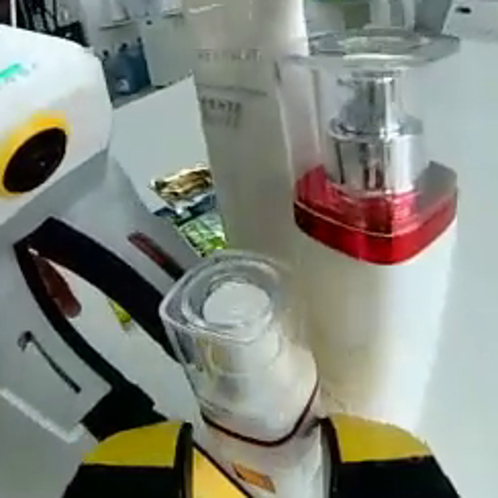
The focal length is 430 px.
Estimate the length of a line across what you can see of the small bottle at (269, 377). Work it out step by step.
Physical size ≈ 3.0 cm
Edge pixels: (198, 400), (313, 364)
Size in the image = √((313 − 198)² + (400 − 364)²) = 121 px
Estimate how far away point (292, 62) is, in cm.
10.6
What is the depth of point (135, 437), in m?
0.097
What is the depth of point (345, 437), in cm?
9.9
